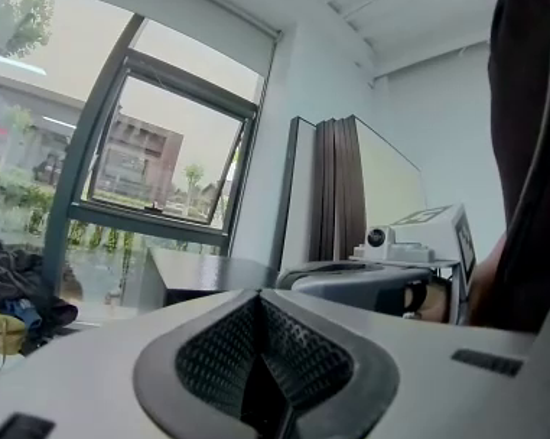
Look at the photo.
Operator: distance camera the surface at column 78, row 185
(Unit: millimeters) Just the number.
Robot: 781
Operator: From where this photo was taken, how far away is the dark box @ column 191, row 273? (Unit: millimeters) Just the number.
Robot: 437
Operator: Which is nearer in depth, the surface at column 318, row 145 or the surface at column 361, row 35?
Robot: surface at column 318, row 145
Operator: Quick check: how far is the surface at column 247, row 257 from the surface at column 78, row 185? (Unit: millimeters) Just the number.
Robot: 915
